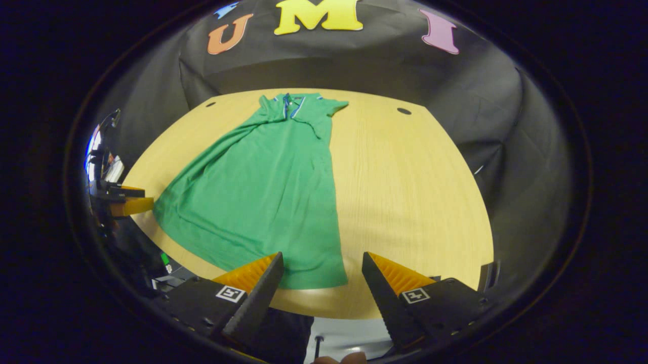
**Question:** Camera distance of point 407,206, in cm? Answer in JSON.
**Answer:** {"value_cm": 23.1}

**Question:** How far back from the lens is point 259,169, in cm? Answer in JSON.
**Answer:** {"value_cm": 26.3}

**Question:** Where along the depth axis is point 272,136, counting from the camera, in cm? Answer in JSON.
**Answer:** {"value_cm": 32.5}

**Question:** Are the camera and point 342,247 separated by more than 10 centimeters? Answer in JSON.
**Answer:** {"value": true}

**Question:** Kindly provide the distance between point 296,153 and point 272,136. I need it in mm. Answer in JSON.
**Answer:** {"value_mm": 90}

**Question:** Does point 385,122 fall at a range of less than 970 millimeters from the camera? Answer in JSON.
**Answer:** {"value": true}

